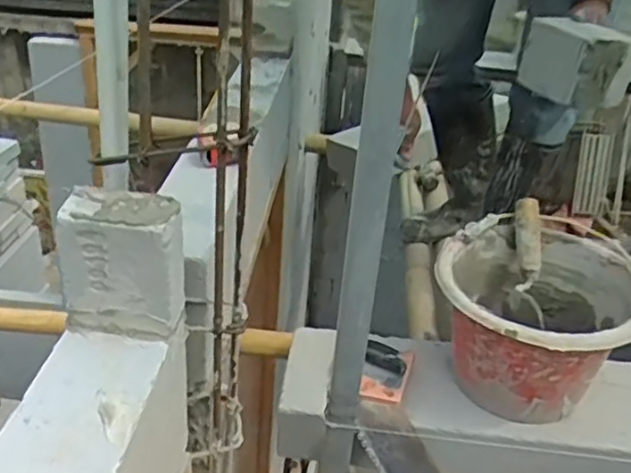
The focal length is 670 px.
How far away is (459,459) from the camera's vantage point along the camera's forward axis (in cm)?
90.7

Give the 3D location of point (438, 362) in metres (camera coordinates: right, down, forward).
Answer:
(0.194, 0.200, 1.074)

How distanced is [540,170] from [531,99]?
0.577ft

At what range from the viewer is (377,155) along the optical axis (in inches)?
26.65

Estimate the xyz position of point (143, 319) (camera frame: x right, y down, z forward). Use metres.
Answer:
(-0.157, 0.075, 0.604)

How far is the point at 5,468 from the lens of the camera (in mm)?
471

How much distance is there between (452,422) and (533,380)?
13.4 cm

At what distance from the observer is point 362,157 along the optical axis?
68.3cm

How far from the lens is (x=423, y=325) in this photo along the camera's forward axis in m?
1.55

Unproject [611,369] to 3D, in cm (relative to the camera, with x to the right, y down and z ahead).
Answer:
(46.1, 20.6, 107.1)

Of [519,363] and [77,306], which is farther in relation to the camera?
[519,363]

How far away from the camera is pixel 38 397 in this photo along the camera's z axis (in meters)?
0.54

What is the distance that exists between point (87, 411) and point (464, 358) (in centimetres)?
61.7

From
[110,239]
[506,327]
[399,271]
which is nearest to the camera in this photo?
[110,239]

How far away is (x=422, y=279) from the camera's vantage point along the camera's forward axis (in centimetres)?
153.0

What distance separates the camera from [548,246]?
3.501 ft

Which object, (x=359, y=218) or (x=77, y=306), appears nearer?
(x=77, y=306)

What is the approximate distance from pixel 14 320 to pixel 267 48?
82.2 cm

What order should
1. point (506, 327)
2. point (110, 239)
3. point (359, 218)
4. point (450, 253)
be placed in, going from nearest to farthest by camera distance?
1. point (110, 239)
2. point (359, 218)
3. point (506, 327)
4. point (450, 253)

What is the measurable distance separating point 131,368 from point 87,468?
11.5 centimetres

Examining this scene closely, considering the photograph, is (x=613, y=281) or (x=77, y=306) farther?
(x=613, y=281)

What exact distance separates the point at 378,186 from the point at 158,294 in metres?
0.26

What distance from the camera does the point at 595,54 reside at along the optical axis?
94.0cm
